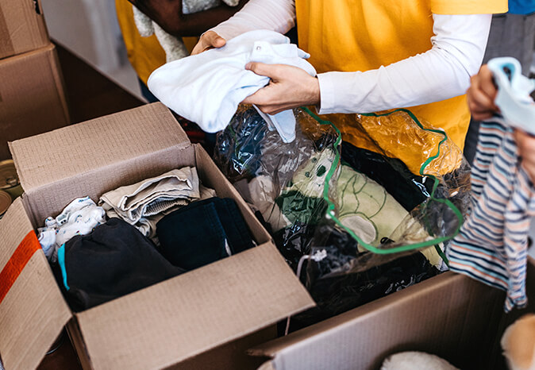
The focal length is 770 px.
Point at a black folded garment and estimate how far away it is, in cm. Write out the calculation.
Location: (109, 264)
Endpoints: (57, 275), (160, 255)
Span in pixels = √((160 − 57)² + (275 − 255)²) = 105 px
True span ≈ 20.2 cm
Depth = focal length × true span / span in pixels = 770 × 20.2 / 105 = 148.1 cm
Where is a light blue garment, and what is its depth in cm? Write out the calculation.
Location: (226, 81)
Endpoints: (156, 97), (307, 62)
Span in pixels = √((307 − 156)² + (97 − 62)²) = 155 px
True span ≈ 31.5 cm
Depth = focal length × true span / span in pixels = 770 × 31.5 / 155 = 156.5 cm
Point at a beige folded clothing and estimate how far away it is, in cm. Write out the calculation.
Location: (152, 195)
Endpoints: (105, 210), (198, 181)
Span in pixels = √((198 − 105)² + (210 − 181)²) = 97 px
True span ≈ 21.1 cm
Depth = focal length × true span / span in pixels = 770 × 21.1 / 97 = 167.5 cm
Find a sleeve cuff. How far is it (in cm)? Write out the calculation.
Location: (326, 94)
Endpoints: (326, 73), (326, 113)
Span in pixels = 113 − 73 = 40 px
True span ≈ 8.5 cm
Depth = focal length × true span / span in pixels = 770 × 8.5 / 40 = 163.6 cm
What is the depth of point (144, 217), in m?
1.661
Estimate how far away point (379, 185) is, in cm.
169.8
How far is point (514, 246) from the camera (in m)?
1.257
